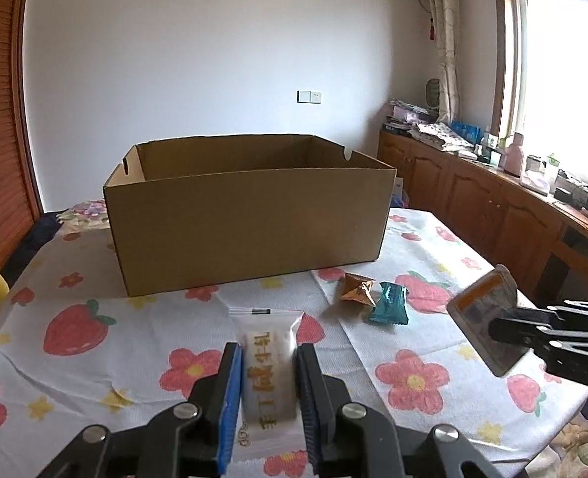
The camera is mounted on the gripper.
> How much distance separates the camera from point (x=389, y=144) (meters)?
~2.092 meters
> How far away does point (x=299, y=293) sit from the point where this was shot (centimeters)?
~30.9 centimeters
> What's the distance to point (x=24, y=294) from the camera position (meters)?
~0.255 meters
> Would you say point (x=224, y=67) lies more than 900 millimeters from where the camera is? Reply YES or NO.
YES
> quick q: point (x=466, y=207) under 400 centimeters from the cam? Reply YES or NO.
YES
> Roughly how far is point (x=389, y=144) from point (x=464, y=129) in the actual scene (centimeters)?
~58.4 centimeters
